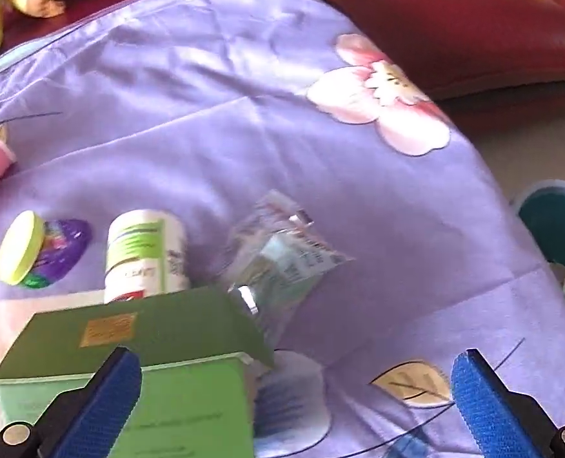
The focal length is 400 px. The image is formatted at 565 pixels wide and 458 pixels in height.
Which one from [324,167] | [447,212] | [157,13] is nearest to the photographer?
[447,212]

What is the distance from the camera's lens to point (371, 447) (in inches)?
7.70

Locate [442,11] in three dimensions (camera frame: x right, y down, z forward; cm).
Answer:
(29.2, -40.8, 61.5)

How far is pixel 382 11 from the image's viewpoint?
599 mm

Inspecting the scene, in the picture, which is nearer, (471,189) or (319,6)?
(471,189)

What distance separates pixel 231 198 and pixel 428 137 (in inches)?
6.74

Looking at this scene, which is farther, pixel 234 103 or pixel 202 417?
pixel 234 103

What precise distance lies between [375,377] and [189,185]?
0.192 m

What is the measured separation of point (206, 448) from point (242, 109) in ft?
0.915

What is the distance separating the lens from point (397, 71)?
350 millimetres

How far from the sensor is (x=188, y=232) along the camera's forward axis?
27.6 centimetres

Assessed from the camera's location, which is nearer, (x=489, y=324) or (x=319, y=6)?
(x=489, y=324)

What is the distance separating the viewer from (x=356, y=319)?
0.237 metres

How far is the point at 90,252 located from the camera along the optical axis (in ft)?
0.881

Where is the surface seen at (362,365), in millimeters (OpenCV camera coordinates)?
(47, 81, 221)

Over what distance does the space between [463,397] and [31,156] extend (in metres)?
0.391

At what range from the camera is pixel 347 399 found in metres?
0.211

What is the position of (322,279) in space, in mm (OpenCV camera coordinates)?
(26, 33, 252)

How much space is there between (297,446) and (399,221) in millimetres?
167

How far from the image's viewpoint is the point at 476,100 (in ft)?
2.289

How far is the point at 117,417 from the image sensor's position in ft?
0.284

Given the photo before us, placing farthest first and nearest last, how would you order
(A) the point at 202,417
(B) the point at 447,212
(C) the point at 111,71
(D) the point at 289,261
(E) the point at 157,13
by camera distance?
(E) the point at 157,13, (C) the point at 111,71, (B) the point at 447,212, (D) the point at 289,261, (A) the point at 202,417

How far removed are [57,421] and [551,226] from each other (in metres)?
0.527
